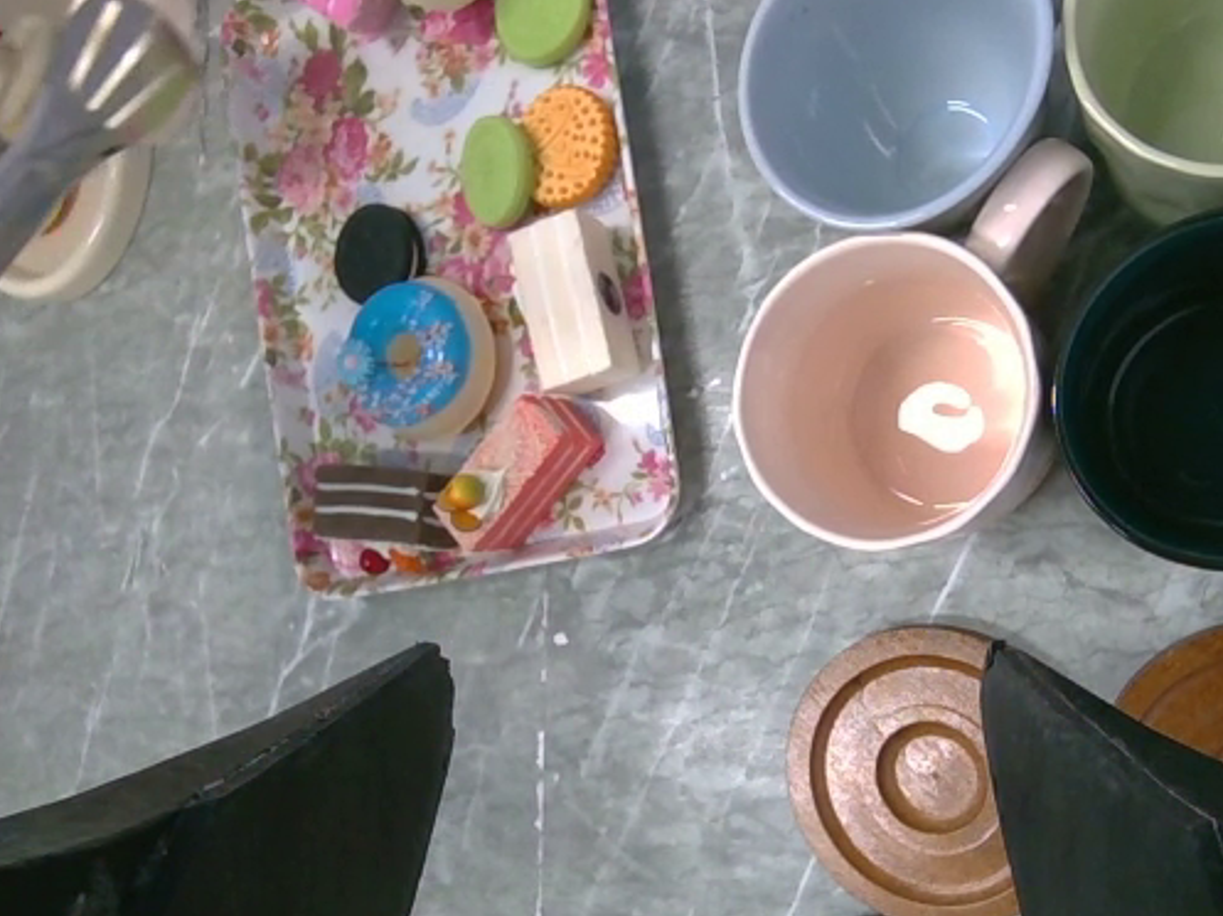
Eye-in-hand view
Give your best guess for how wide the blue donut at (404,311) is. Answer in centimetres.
About 5.9cm.
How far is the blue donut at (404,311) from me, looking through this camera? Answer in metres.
About 0.404m.
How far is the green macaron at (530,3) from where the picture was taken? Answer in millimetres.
About 399mm.
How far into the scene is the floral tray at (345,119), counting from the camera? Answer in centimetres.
About 45.4cm.
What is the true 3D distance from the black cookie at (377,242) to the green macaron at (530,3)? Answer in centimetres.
About 12.1cm.
